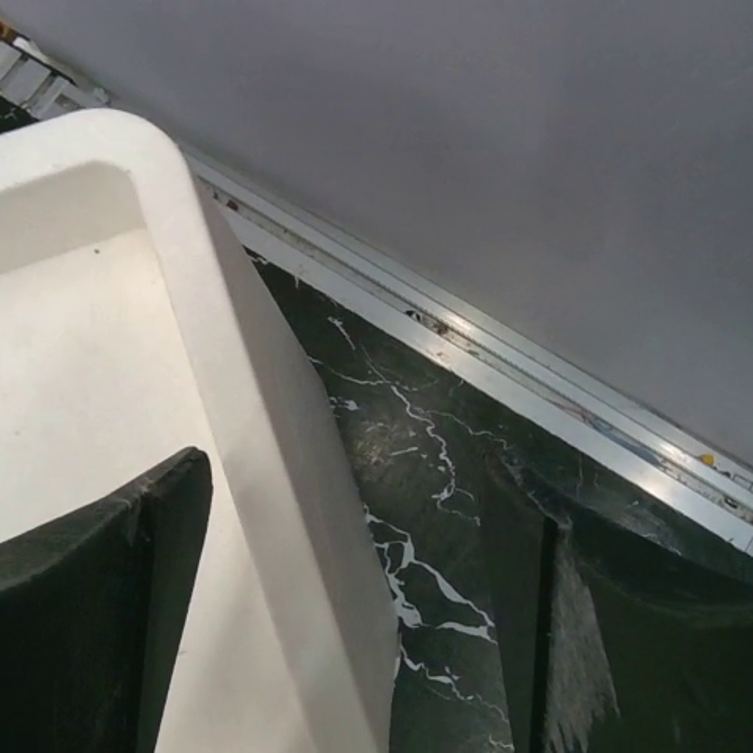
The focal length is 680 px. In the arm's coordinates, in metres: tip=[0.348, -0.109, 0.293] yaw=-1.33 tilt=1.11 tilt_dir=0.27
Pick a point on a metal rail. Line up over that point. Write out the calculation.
Metal rail: pixel (527, 378)
Going straight down, the gripper lands at: (392, 516)
Gap right in the image ~ 0.090 m
Gap up in the image ~ 0.088 m
Image right, in the arm's axes = (cos(yaw), sin(yaw)) = (cos(-1.33), sin(-1.33)) = (0.238, -0.971)
Image up, in the arm's axes = (-sin(yaw), cos(yaw)) = (0.971, 0.238)
Move = gap right * image right + gap up * image up = 0.090 * (0.238, -0.971) + 0.088 * (0.971, 0.238) = (0.107, -0.066) m
Target = tip + move = (0.348, -0.109) + (0.107, -0.066) = (0.455, -0.175) m
Distance to move = sqrt(0.107**2 + (-0.066)**2) = 0.126 m
Lined up before the move (within 0.02 m)? 0.126 >= 0.02, so no
